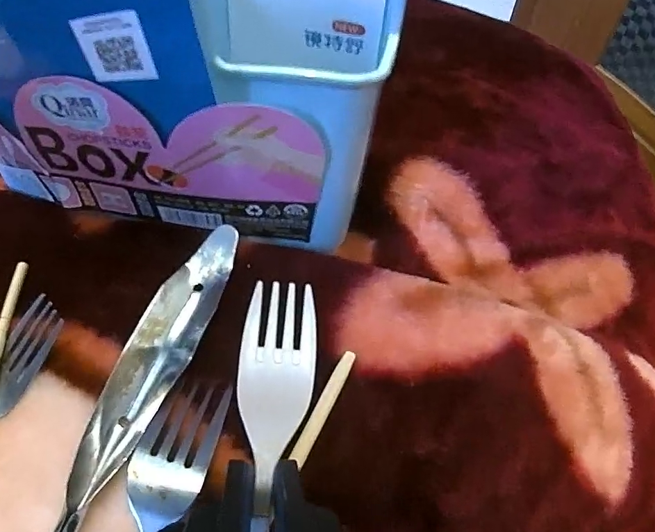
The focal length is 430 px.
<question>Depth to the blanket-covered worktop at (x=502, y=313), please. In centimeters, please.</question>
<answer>16.0 centimeters</answer>
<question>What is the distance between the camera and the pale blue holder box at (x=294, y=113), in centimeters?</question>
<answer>11.8 centimeters</answer>
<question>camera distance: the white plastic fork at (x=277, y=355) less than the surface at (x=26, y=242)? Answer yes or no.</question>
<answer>Yes</answer>
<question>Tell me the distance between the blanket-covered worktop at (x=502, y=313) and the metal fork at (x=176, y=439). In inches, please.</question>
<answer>5.1 inches</answer>
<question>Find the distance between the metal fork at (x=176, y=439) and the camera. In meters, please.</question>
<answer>0.118 meters</answer>
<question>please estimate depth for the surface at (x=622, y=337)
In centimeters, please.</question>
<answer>18.0 centimeters</answer>
